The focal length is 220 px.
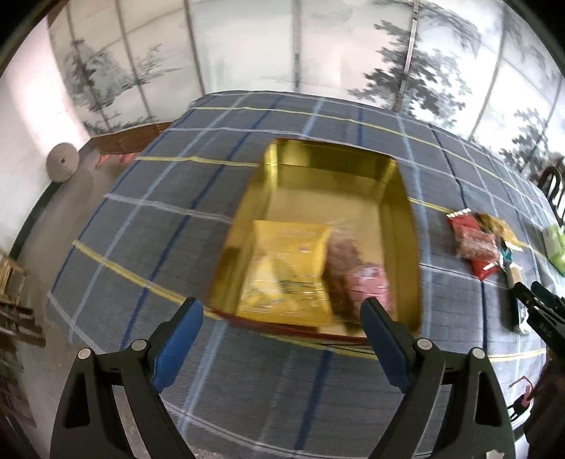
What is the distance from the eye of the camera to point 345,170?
0.30 m

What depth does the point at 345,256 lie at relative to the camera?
20.6 cm

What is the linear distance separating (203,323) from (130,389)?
0.521 ft

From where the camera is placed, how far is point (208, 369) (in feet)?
0.55

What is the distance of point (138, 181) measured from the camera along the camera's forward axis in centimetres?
32.0

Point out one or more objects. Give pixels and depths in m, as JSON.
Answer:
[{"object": "pink snack pack", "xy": [367, 286], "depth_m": 0.165}, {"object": "yellow packet", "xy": [286, 268], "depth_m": 0.174}, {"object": "grey plaid tablecloth", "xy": [170, 226], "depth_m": 0.261}]

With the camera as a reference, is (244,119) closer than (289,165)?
No

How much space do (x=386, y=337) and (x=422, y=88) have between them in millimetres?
1091

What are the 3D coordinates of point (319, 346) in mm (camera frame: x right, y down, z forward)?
(34, 98, 182)

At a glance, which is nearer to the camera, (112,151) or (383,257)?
(383,257)

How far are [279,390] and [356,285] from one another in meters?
0.12

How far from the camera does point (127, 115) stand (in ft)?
3.56

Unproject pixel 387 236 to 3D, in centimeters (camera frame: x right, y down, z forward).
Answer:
(13.0, -0.5, 24.5)

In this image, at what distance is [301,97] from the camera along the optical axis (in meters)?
0.48

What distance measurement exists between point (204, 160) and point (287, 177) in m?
0.15

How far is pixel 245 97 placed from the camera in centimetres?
49.3

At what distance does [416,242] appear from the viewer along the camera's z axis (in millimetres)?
179

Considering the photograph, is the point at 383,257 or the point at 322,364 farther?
the point at 383,257
